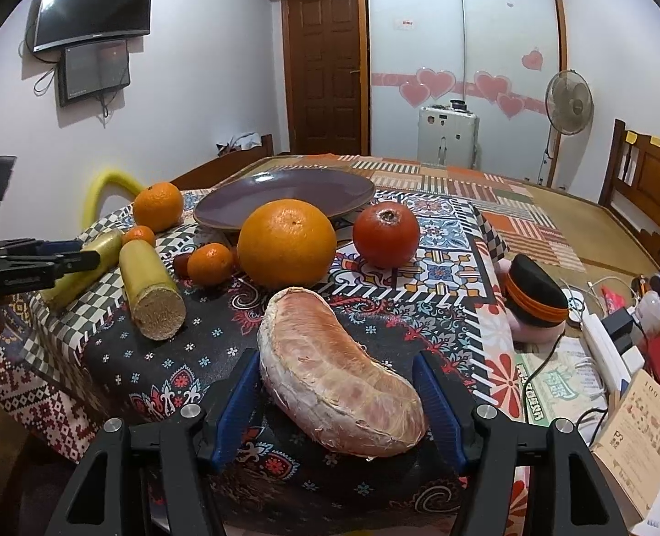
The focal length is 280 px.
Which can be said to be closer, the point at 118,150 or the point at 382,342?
the point at 382,342

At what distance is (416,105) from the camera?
1.76 metres

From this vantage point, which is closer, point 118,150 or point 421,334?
point 421,334

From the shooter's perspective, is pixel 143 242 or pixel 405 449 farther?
pixel 143 242

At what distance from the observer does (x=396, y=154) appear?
2.02 m

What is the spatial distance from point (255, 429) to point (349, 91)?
2842 millimetres

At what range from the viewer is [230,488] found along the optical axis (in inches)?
4.55

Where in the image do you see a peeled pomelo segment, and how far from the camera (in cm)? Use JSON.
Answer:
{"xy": [339, 375], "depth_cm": 9.2}

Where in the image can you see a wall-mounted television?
(92, 9)

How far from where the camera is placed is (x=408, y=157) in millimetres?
2003

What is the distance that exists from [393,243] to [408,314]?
47 mm

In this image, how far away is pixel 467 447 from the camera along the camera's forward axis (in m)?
0.06

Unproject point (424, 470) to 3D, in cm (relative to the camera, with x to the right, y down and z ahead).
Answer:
(3.7, 7.9, 8.6)

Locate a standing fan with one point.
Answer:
[567,101]

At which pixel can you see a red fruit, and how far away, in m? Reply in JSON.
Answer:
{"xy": [386, 234], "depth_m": 0.182}

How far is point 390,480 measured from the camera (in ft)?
0.28

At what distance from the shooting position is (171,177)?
1.50 m

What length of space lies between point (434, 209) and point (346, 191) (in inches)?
3.93

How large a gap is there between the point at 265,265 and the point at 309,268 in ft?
0.09

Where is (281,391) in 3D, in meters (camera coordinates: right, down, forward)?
(-0.017, 0.043, 0.092)

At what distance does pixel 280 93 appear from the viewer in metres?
2.51
